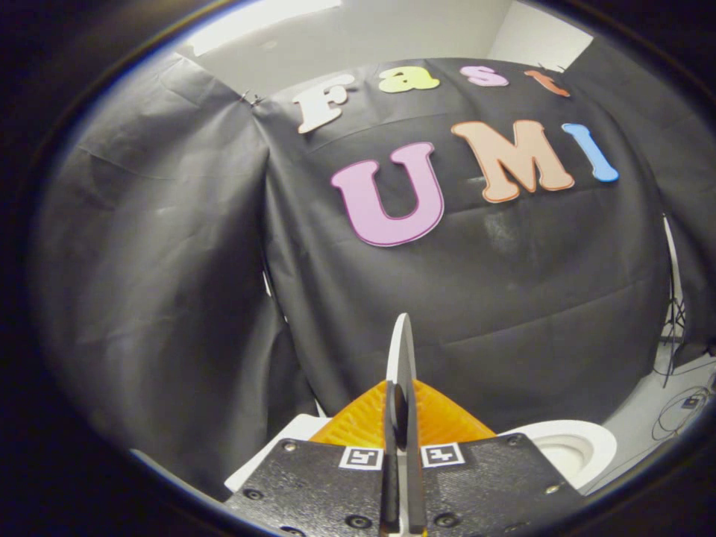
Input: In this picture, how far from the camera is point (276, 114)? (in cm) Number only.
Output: 86.7
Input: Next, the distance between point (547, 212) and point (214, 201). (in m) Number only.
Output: 0.897
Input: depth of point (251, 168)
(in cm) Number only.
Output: 69.3
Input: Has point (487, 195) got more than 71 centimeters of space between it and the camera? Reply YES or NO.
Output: NO.
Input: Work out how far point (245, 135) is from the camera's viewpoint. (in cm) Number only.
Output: 75.5
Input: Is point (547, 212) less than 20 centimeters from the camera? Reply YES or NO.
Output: NO.
